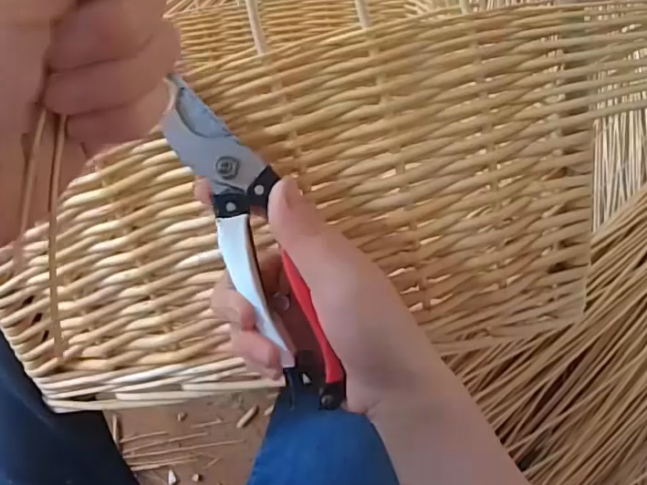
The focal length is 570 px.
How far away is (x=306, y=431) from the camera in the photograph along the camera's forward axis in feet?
1.42

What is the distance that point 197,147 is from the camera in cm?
27.5

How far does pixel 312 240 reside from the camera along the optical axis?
261 millimetres

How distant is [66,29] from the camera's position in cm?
12.7

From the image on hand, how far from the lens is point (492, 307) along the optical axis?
36.3 cm

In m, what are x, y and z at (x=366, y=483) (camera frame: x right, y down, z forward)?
(0.039, 0.182, 0.404)

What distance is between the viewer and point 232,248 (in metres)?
0.28

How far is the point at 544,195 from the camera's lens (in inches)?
13.05

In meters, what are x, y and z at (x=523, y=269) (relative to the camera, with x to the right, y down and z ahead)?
(0.133, 0.018, 0.356)

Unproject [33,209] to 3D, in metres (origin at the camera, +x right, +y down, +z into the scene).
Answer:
(-0.084, -0.009, 0.150)

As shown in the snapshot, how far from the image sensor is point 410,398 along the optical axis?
274 millimetres

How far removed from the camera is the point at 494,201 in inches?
12.92
